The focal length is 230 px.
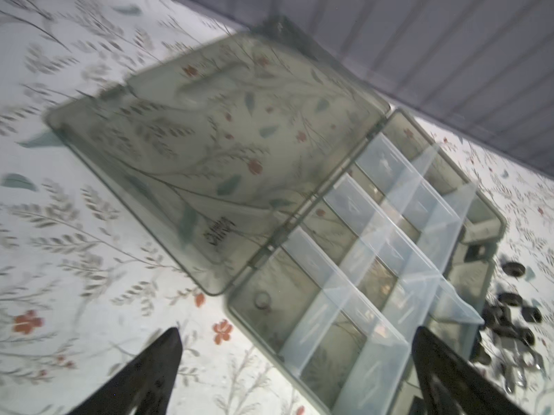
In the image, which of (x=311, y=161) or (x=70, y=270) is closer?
(x=70, y=270)

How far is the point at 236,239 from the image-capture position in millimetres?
227

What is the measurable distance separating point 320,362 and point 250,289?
0.090 m

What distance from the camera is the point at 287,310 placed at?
0.218 metres

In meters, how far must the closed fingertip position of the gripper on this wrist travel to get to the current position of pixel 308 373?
0.143

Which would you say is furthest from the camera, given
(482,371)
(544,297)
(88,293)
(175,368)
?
(544,297)

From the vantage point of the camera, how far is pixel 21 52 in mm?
229

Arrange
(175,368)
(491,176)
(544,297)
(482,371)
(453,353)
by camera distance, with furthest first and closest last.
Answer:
(491,176) → (544,297) → (482,371) → (175,368) → (453,353)

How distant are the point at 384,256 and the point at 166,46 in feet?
1.089

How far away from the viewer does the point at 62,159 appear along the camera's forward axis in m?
0.209

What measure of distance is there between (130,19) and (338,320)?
0.375 meters

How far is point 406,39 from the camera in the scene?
1.037 ft

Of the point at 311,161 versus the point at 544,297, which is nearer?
the point at 311,161

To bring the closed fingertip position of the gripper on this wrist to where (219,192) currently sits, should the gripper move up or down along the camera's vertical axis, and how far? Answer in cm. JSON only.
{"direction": "up", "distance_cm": 6.5}

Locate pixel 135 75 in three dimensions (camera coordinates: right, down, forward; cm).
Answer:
(-14.1, -12.5, 25.0)

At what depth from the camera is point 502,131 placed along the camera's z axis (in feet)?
1.336

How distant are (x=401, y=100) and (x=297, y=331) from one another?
39.7cm

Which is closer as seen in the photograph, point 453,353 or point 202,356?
point 453,353

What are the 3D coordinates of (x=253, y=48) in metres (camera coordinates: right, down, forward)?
(-0.029, -0.196, 0.311)

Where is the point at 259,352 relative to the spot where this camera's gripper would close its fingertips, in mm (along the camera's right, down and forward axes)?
(-21, 65, 107)

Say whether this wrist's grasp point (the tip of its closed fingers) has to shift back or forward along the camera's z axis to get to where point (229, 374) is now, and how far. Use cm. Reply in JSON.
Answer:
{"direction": "forward", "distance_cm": 9.7}

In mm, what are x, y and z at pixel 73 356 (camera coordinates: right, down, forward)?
(-139, 96, 173)

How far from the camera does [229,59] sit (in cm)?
29.1

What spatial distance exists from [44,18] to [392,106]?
16.86 inches

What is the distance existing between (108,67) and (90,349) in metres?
0.238

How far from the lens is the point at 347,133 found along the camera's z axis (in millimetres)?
312

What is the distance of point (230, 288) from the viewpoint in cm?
21.2
